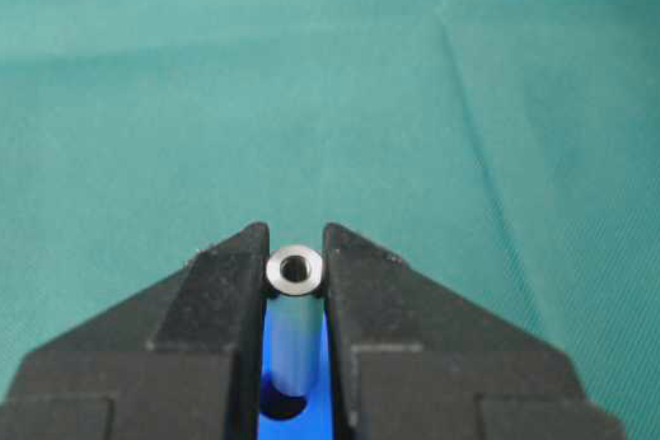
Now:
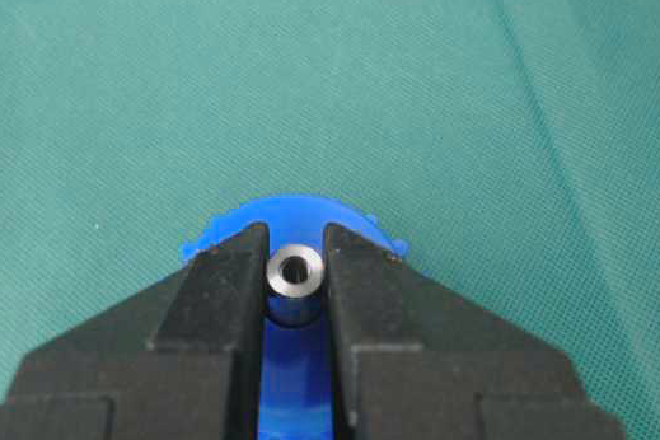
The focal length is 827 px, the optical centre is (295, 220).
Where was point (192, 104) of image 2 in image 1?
[197, 211]
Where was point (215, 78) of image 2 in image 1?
[218, 187]
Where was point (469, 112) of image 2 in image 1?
[441, 221]
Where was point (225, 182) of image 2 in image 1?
hidden
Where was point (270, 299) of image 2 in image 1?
moved
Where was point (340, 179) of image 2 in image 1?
hidden
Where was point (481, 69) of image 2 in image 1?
[452, 182]
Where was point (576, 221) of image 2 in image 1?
[534, 321]
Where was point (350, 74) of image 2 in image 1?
[337, 185]
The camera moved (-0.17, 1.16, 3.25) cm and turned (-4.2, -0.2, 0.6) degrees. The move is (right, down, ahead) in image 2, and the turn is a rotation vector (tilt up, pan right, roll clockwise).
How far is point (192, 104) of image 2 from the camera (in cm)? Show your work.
In image 1: (197, 211)
Lens distortion: small
With the camera's turn undone = (197, 211) rotated by (4.2, 0.2, -0.6) degrees = (199, 151)
Parallax in y = 151 − 104 = 47 px
Pixels from centre = 151 − 220 = -69 px
Depth = (focal length × move down − pixels from centre × move ahead) ÷ parallax = (827 × 1.16 − (-69) × 3.25) ÷ 47 = (959.32 − (-224.25)) ÷ 47 = 1183.57 ÷ 47 = 25.2 cm
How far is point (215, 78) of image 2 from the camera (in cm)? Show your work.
In image 1: (218, 187)
Lens distortion: small
With the camera's turn undone = (218, 187) rotated by (4.2, 0.2, -0.6) degrees = (220, 127)
Parallax in y = 127 − 78 = 49 px
Pixels from centre = 127 − 220 = -93 px
Depth = (focal length × move down − pixels from centre × move ahead) ÷ parallax = (827 × 1.16 − (-93) × 3.25) ÷ 49 = (959.32 − (-302.25)) ÷ 49 = 1261.57 ÷ 49 = 25.7 cm
